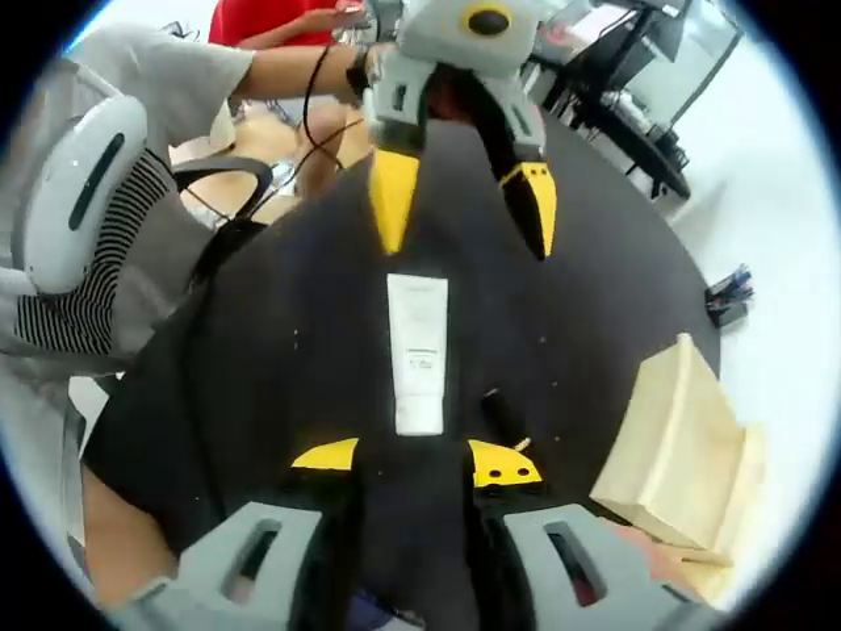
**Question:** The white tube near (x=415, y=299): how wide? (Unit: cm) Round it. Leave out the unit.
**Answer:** 4

